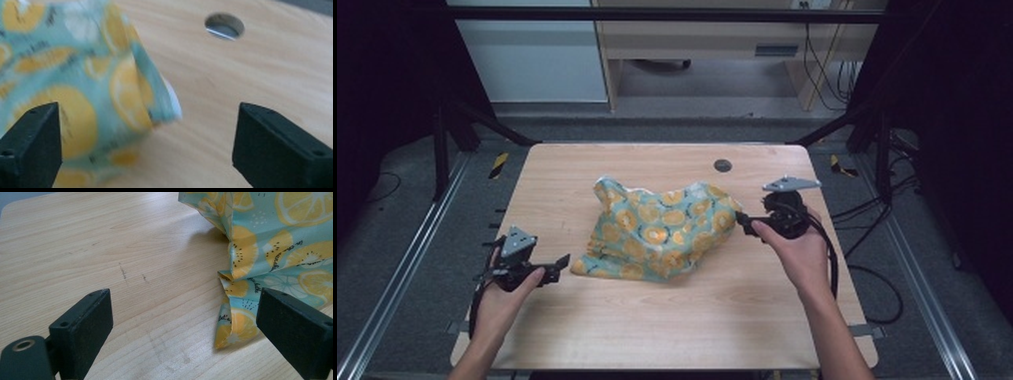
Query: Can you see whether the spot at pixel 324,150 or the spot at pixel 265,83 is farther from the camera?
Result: The spot at pixel 265,83, by depth.
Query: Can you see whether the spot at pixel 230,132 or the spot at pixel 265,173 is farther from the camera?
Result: The spot at pixel 230,132, by depth.
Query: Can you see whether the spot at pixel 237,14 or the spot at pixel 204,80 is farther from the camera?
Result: The spot at pixel 237,14, by depth.
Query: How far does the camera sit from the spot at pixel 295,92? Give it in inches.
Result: About 12.7 inches from the camera.
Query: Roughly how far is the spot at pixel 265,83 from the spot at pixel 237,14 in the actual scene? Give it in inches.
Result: Straight line: 4.5 inches.
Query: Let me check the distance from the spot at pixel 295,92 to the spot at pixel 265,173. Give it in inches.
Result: ~10.2 inches
